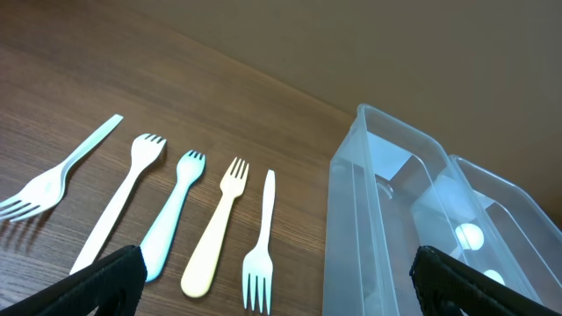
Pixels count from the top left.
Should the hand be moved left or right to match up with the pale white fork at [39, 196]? left
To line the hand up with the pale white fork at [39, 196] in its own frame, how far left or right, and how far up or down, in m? left 0.183 m / down 0.048 m
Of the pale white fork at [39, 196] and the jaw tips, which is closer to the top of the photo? the pale white fork at [39, 196]
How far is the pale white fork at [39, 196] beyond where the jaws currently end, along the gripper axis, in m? 0.109 m
